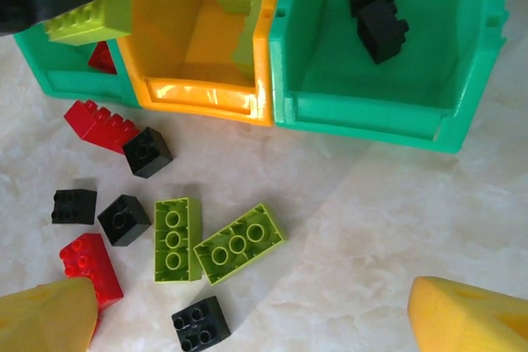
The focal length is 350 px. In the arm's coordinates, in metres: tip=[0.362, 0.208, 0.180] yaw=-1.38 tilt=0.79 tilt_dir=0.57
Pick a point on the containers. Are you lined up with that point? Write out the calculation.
Containers: at (365, 111)
Spot straight below the gripper: (334, 271)
Offset right in the picture ~ 0.032 m
Offset up in the picture ~ 0.099 m
Picture right, in the arm's axes = (cos(yaw), sin(yaw)) = (cos(-1.38), sin(-1.38)) = (0.190, -0.982)
Picture up, in the arm's axes = (-sin(yaw), cos(yaw)) = (0.982, 0.190)
Move = offset right * picture right + offset up * picture up = 0.032 * (0.190, -0.982) + 0.099 * (0.982, 0.190) = (0.103, -0.013) m
Target = tip + move = (0.362, 0.208) + (0.103, -0.013) = (0.465, 0.195) m
Distance to move = sqrt(0.103**2 + (-0.013)**2) = 0.104 m
Lined up (within 0.02 m)? 0.104 >= 0.02, so no
